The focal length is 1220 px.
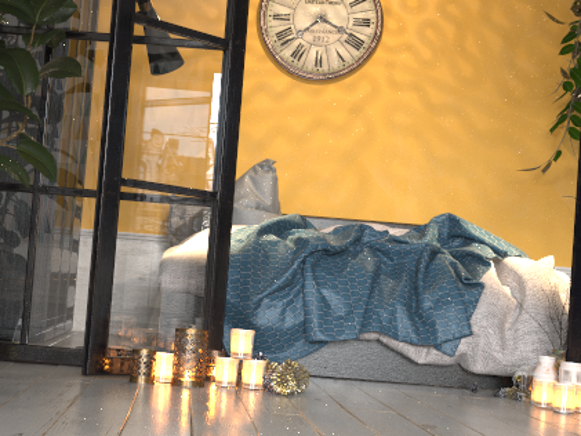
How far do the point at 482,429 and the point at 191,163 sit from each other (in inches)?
57.0

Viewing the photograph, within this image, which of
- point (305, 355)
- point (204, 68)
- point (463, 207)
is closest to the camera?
point (204, 68)

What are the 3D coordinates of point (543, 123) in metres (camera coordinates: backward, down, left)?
(-7.31, -0.55, -1.46)

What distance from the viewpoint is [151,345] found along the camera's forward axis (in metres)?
4.17

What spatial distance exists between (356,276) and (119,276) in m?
1.24

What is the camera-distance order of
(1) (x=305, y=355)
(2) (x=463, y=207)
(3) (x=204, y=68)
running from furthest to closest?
(2) (x=463, y=207) > (1) (x=305, y=355) > (3) (x=204, y=68)

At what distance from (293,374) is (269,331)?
0.85 m

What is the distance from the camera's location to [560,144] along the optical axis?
7314 mm

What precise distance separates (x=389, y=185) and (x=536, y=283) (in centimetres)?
226

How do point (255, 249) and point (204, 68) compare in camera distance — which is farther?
point (255, 249)

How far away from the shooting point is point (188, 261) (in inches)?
169

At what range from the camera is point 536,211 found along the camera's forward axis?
23.9 ft

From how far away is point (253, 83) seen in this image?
718 cm

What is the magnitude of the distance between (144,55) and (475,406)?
1636 millimetres

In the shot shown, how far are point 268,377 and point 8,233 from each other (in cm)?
112

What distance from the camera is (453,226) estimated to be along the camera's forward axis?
5.53 metres

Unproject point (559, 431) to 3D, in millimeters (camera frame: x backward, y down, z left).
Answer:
(-3614, 615, -771)

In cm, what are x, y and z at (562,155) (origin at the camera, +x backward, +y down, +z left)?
(-731, -37, -157)

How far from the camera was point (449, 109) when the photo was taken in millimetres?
7267

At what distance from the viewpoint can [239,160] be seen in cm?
715

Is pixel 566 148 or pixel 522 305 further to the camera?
pixel 566 148

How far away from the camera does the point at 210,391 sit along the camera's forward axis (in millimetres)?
3911

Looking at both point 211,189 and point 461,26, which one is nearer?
point 211,189
